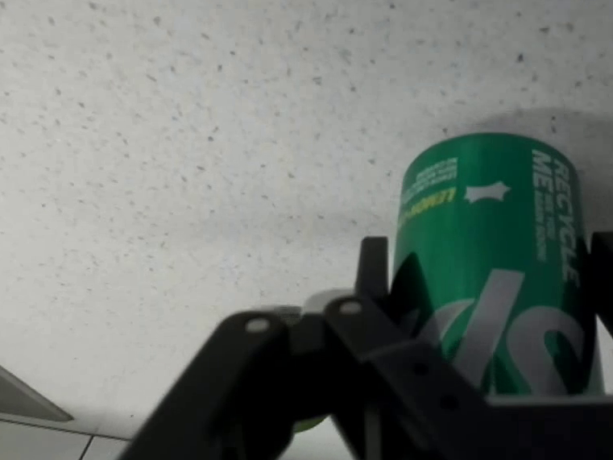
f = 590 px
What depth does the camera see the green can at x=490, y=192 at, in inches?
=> 6.0in
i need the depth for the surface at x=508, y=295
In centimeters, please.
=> 13.7cm
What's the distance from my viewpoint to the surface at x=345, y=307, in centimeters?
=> 12.5cm
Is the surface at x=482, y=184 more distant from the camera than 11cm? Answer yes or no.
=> yes
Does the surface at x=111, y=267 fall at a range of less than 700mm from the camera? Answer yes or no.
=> yes
